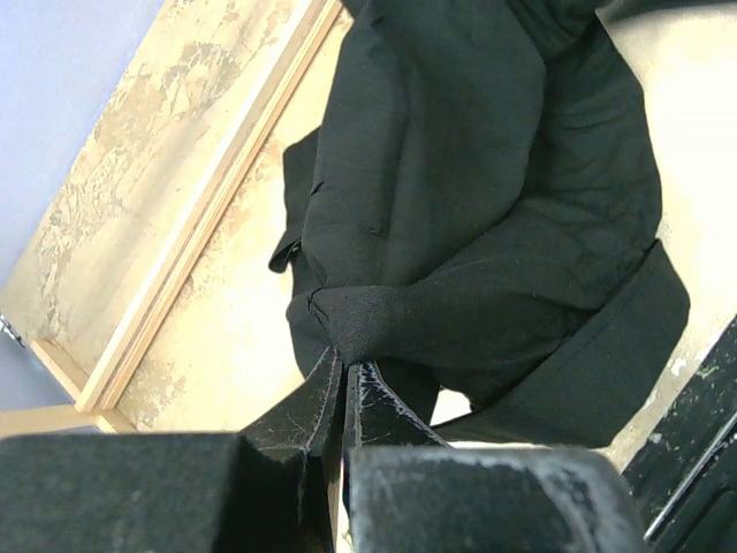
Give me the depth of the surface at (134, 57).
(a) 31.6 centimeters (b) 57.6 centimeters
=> b
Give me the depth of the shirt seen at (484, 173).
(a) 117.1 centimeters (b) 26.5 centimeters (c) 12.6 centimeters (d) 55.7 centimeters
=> b
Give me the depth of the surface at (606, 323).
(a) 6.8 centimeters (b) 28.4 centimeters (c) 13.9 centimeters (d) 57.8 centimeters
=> b
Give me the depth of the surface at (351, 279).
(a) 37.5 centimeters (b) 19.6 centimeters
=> b
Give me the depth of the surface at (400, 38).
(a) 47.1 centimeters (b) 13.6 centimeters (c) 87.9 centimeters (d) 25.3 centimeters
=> d
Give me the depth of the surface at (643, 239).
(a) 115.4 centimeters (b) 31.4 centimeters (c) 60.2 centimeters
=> b
